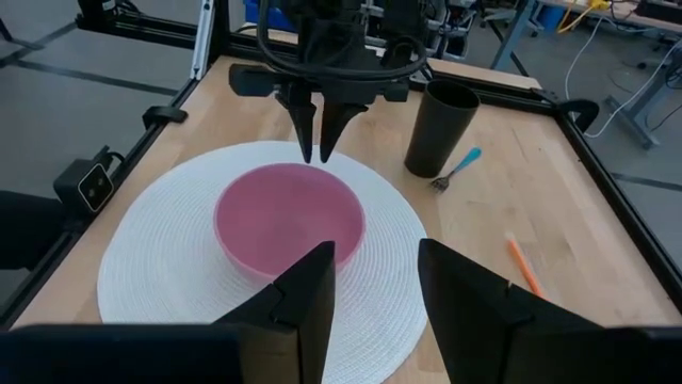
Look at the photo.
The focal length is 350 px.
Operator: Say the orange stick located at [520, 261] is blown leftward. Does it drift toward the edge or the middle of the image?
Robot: the middle
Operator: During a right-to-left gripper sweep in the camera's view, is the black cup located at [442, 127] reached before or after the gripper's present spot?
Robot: before
